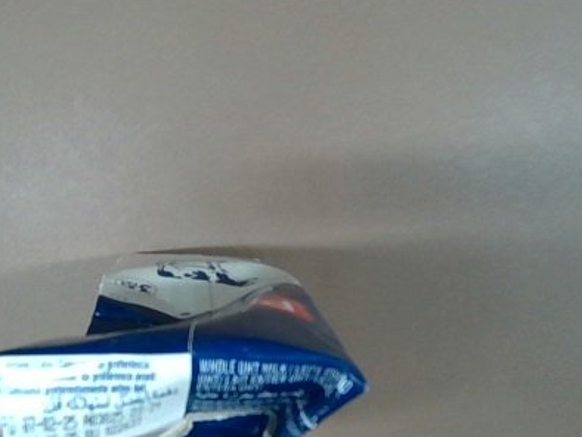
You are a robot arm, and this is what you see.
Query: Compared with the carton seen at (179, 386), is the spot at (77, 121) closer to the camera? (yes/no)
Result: No
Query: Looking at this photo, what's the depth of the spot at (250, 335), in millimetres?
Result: About 111 millimetres
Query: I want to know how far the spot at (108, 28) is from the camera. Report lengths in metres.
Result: About 0.284 metres
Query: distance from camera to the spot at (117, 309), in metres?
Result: About 0.149 metres
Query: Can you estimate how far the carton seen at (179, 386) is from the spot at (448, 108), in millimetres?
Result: About 243 millimetres
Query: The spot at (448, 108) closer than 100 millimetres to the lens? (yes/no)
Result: No
